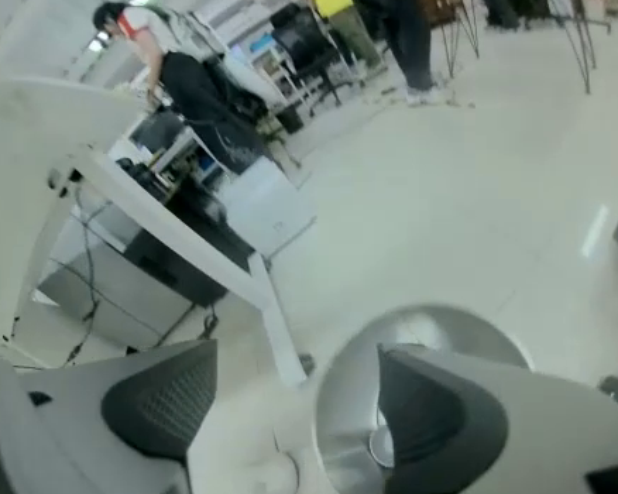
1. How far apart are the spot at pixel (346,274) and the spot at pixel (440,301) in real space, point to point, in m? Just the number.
0.291
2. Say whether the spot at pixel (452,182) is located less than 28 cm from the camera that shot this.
no
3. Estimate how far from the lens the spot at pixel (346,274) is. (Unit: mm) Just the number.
678
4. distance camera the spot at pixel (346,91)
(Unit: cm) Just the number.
211.2
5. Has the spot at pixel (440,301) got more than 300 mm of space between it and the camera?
yes
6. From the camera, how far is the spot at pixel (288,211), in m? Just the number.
0.865
